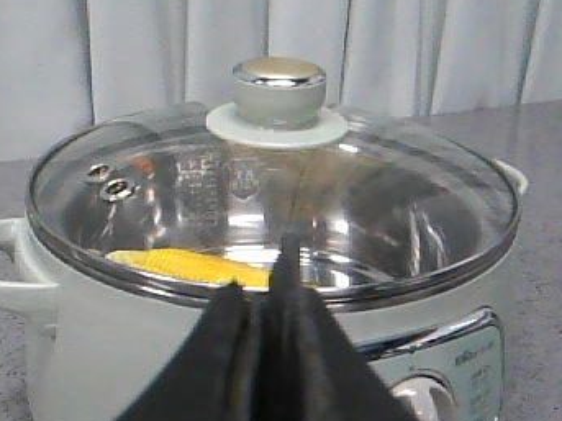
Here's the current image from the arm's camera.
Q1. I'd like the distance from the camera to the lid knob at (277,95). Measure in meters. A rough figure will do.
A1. Roughly 0.37 m.

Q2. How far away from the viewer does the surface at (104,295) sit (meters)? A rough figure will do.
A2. Roughly 0.32 m.

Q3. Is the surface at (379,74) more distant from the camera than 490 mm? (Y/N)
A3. Y.

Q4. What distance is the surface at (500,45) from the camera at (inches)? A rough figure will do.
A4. Roughly 38 in.

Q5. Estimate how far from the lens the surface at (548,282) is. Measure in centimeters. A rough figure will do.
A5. Roughly 61 cm.

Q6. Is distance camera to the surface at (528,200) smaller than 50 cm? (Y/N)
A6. N.

